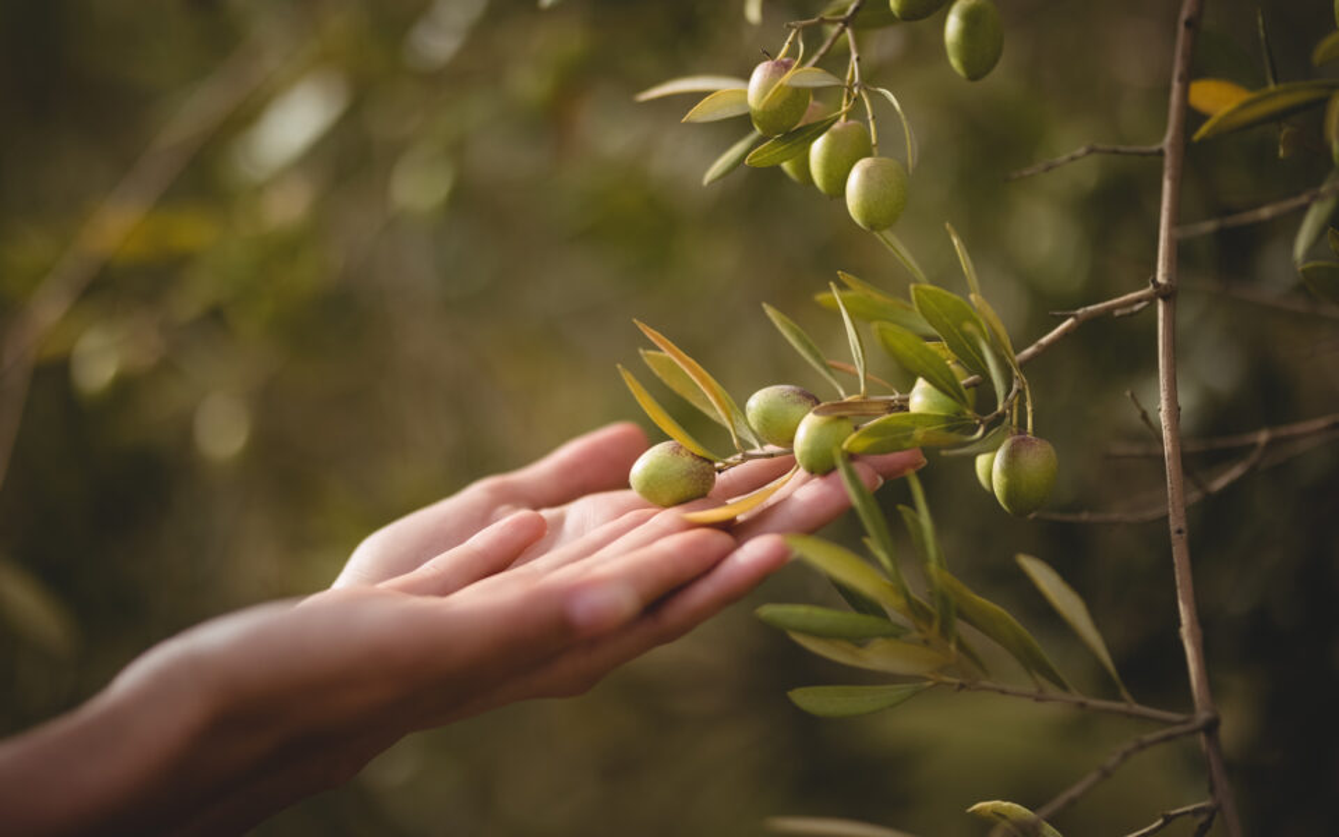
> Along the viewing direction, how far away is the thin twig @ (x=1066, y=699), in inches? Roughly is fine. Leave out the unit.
11
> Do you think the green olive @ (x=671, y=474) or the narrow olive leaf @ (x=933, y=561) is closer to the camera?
narrow olive leaf
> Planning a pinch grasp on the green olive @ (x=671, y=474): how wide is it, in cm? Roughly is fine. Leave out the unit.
2
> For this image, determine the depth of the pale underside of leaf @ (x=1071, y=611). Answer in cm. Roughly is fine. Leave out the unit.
28
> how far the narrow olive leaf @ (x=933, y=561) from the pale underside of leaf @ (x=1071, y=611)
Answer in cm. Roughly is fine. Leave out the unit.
4
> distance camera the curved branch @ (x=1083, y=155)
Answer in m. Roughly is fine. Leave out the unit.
0.31
